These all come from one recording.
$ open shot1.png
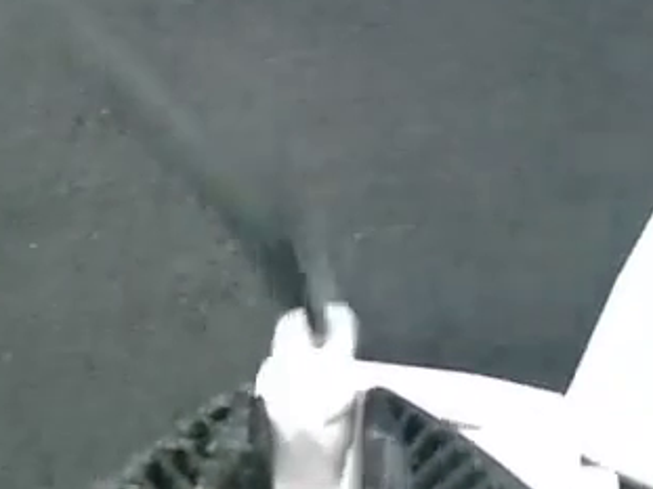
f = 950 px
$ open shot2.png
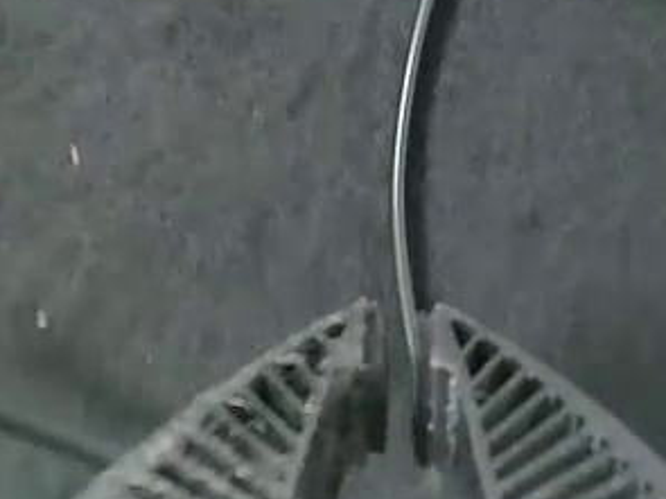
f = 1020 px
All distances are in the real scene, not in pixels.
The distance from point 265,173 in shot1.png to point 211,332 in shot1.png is 3.2 cm.
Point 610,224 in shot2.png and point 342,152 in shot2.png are 4.8 cm apart.
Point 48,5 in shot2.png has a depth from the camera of 19.5 cm.
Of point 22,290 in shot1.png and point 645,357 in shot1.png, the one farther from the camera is point 22,290 in shot1.png.
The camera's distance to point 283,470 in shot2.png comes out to 10.1 cm.
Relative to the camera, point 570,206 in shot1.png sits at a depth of 17.1 cm.
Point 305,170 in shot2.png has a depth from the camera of 17.8 cm.
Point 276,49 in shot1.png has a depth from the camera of 19.0 cm.
